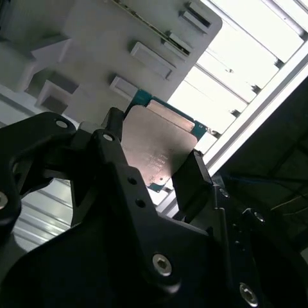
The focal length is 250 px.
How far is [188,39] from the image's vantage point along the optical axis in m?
0.303

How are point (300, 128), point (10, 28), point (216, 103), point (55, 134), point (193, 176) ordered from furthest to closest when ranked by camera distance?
1. point (300, 128)
2. point (216, 103)
3. point (10, 28)
4. point (193, 176)
5. point (55, 134)

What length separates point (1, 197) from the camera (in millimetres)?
60

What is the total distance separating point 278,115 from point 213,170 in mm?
999

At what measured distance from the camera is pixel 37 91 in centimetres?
32.5

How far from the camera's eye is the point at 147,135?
5.45 inches

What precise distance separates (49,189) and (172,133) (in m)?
0.333

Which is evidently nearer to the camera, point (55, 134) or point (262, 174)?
point (55, 134)

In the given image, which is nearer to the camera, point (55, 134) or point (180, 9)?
point (55, 134)

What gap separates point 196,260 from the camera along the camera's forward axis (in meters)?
0.077

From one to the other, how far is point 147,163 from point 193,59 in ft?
0.704

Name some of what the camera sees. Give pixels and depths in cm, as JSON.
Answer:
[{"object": "cpu", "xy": [157, 147], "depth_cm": 14.2}]

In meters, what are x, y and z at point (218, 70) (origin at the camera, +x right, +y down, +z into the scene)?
(0.083, -0.108, 0.332)

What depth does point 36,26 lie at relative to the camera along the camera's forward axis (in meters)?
0.288

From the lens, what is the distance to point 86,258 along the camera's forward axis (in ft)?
0.205

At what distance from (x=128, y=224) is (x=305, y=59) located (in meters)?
0.356

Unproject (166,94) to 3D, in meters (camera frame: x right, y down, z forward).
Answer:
(0.016, -0.079, 0.335)

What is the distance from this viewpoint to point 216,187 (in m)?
0.123
